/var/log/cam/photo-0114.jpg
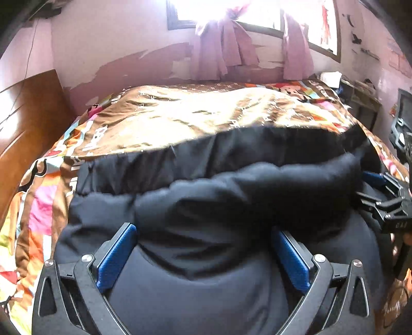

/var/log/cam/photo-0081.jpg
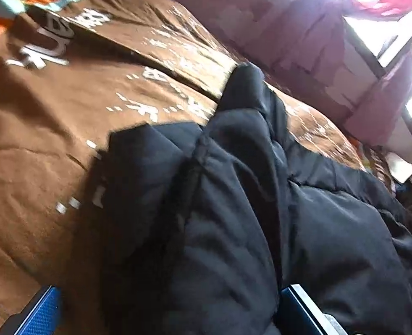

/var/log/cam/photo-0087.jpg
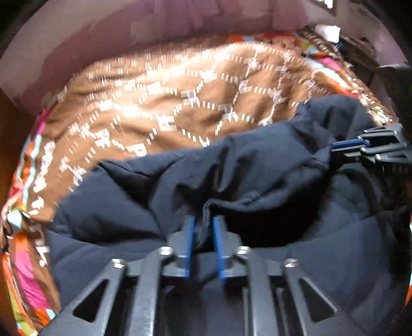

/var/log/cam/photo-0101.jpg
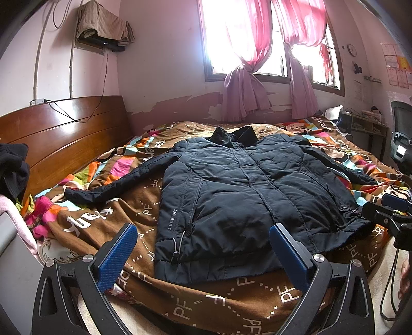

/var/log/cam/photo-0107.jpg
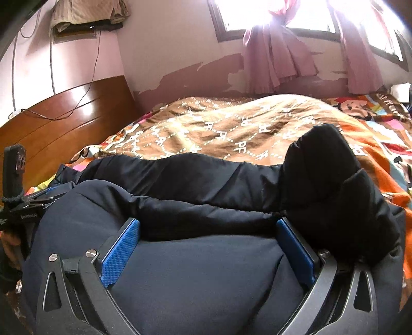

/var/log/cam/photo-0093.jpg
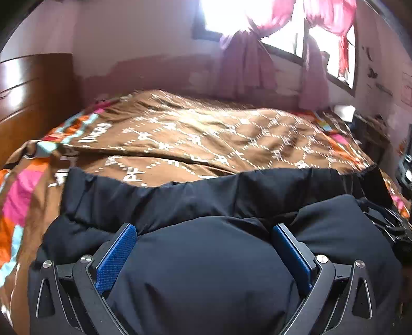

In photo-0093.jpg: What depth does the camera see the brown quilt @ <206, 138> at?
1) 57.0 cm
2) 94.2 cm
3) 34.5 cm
3
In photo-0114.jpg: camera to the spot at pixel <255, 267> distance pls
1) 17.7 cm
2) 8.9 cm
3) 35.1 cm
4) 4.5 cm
2
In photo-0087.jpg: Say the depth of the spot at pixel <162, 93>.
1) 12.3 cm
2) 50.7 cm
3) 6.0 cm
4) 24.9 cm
4
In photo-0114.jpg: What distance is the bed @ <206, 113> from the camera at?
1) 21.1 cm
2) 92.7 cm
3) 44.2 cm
3
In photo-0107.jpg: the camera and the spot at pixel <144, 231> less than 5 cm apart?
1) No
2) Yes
1
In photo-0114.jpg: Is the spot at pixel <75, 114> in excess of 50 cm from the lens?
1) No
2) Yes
2
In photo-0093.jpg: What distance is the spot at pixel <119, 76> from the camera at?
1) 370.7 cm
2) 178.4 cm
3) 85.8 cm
3
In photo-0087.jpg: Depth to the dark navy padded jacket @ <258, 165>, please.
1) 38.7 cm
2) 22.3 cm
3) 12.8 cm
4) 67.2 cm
3
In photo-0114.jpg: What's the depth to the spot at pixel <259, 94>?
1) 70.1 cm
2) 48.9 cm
2
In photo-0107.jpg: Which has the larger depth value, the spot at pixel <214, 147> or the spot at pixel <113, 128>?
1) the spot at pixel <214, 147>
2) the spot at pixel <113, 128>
2
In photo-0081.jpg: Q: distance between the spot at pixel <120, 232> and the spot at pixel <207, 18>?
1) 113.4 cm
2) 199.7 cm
1
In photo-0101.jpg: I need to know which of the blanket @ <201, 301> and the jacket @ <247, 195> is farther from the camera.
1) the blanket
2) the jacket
2
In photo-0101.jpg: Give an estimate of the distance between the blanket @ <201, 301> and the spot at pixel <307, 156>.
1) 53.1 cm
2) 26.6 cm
1
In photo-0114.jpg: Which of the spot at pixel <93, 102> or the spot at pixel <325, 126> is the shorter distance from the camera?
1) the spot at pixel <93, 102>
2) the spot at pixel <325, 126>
2
